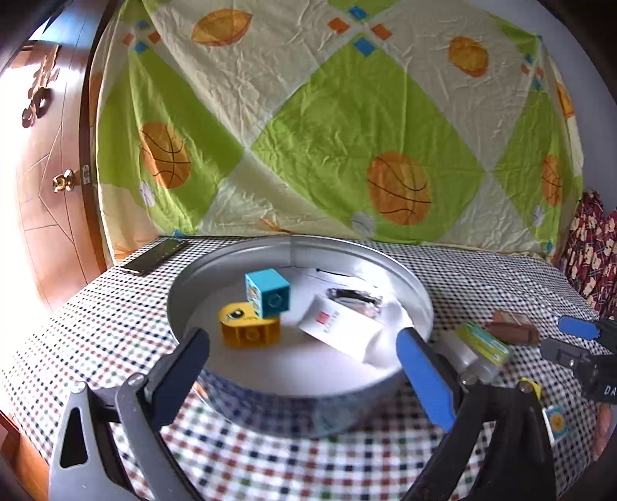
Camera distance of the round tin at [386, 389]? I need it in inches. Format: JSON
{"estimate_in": 5.2}
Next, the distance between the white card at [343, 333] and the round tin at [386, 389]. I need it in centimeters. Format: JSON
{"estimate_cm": 7.9}
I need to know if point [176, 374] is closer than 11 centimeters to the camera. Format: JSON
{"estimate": true}
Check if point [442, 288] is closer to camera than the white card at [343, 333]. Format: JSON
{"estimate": false}
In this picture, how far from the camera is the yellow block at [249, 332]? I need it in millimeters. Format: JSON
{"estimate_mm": 216}
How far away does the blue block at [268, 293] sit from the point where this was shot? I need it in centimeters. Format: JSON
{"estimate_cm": 21.5}
